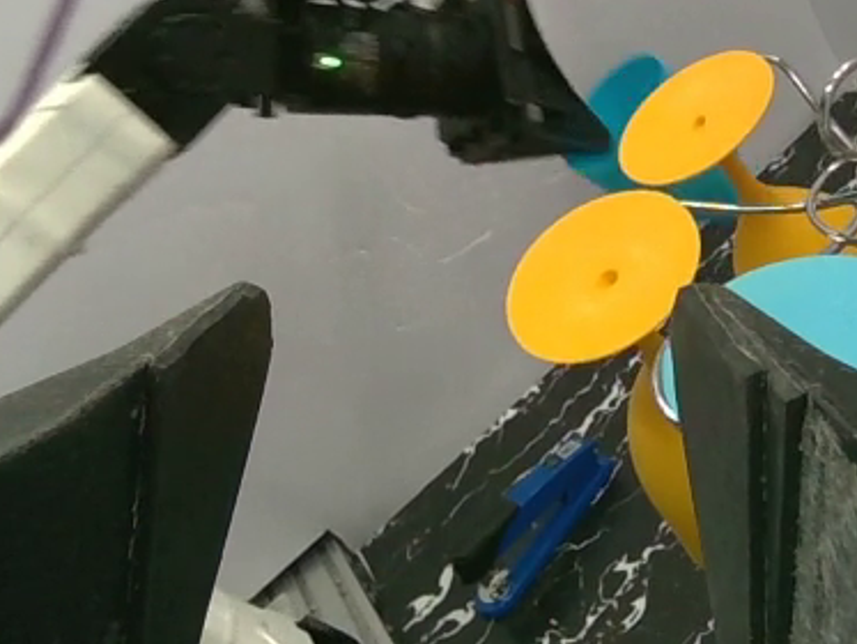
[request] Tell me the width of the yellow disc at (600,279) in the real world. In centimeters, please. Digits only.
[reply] 7.4
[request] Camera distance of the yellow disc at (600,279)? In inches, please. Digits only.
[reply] 12.7
